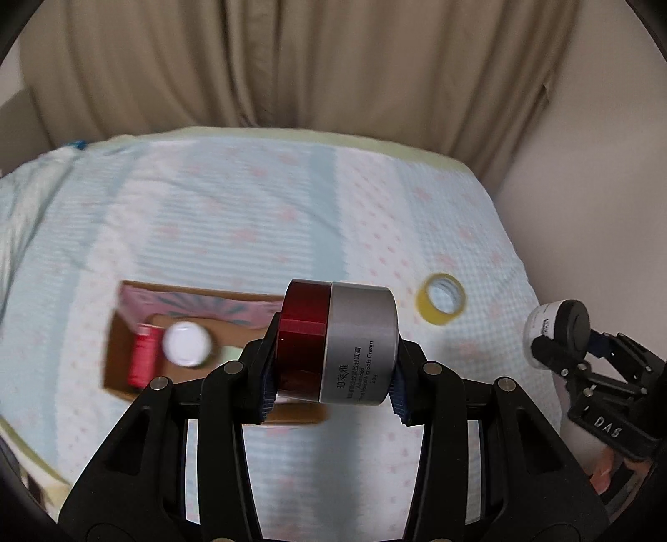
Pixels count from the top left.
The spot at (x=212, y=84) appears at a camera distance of 592 millimeters.
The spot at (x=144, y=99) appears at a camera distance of 574 millimeters.
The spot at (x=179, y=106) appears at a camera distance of 634 millimeters.
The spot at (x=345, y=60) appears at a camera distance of 547 millimeters.
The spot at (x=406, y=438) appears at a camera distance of 283 millimeters.
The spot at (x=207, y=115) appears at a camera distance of 696 millimeters.
